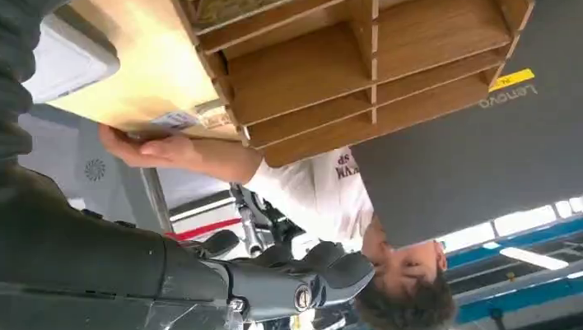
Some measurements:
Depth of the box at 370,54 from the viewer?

Looks like 9.6 inches.

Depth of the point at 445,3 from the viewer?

Looks like 10.8 inches.

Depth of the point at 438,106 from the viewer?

Looks like 12.2 inches.

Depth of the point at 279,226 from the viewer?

Looks like 90.3 inches.

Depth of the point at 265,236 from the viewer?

Looks like 91.4 inches.

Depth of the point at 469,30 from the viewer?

Looks like 10.5 inches.

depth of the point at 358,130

Depth: 12.4 inches.

